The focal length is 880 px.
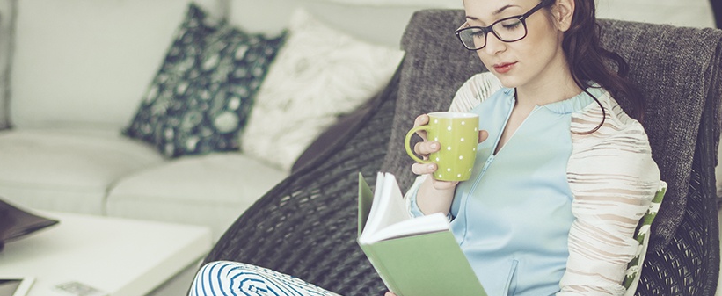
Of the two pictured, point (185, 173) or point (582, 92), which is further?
point (185, 173)

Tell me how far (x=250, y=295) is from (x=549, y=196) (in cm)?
44

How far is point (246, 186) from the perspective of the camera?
2.30 metres

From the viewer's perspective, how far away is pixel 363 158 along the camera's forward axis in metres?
1.70

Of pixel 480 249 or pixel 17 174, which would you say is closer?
pixel 480 249

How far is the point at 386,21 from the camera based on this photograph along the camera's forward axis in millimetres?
2730

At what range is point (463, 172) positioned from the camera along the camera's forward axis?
1168 mm

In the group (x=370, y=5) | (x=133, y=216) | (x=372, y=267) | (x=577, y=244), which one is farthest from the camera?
(x=370, y=5)

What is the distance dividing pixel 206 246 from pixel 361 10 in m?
1.02

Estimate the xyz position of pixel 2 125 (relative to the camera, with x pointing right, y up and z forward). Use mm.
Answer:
(-1267, 81, 3082)

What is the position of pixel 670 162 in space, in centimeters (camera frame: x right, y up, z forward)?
(47, -2, 134)

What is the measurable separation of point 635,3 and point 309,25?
129cm

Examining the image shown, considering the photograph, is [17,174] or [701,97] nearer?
[701,97]

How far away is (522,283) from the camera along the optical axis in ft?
4.04

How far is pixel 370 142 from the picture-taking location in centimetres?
172

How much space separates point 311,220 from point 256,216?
101 millimetres

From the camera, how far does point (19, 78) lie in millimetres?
3048

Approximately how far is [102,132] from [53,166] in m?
0.47

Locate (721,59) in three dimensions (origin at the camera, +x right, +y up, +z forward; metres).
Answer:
(0.55, 0.14, 1.35)

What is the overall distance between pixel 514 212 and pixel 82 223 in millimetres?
1298

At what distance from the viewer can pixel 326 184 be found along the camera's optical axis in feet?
5.42

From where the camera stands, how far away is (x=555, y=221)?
3.99 ft

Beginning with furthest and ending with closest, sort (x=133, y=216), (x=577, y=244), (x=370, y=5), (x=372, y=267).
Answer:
(x=370, y=5) → (x=133, y=216) → (x=372, y=267) → (x=577, y=244)
